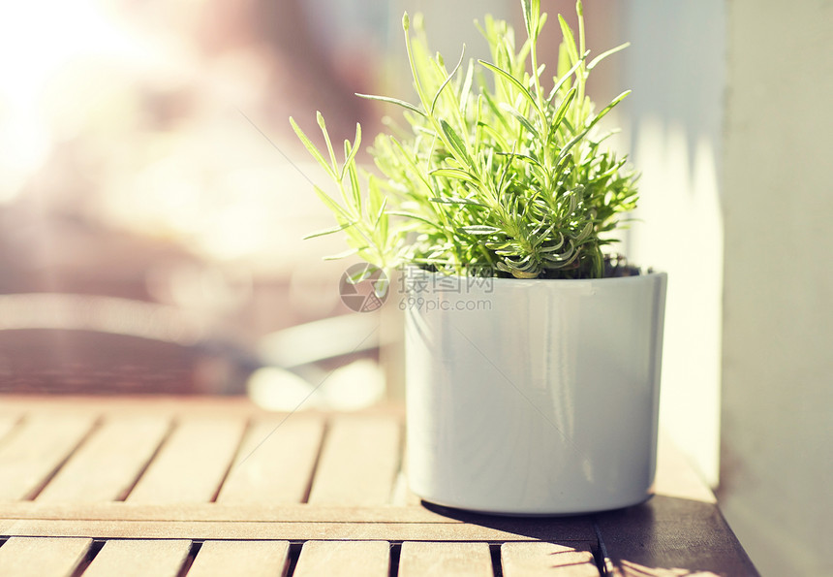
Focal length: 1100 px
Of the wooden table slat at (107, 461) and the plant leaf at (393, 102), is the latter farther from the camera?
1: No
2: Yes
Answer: 1
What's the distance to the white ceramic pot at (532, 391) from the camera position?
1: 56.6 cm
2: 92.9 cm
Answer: 1
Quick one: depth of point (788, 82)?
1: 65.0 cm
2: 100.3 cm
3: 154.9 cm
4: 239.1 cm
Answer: 1
